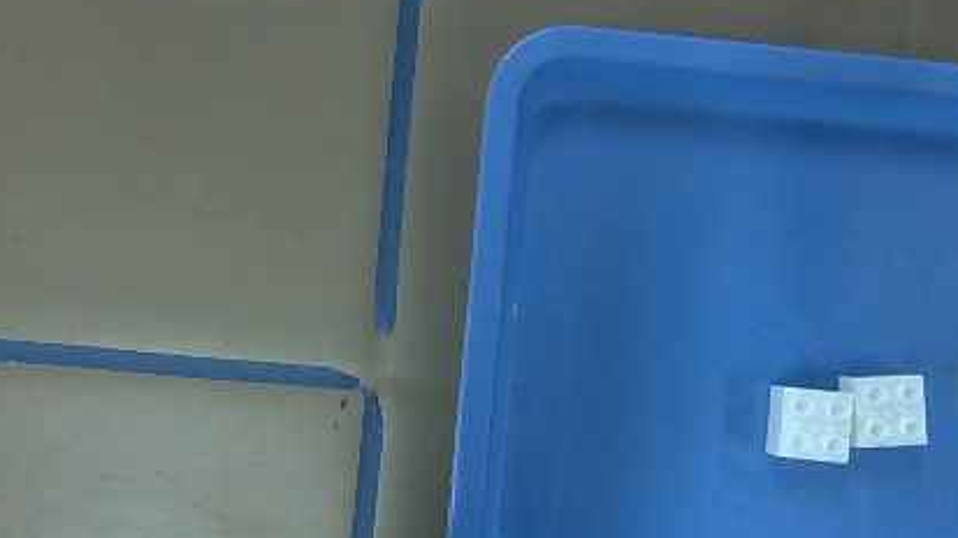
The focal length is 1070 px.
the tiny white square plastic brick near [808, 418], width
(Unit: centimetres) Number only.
3.6
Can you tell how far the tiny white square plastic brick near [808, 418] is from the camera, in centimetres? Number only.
48.9
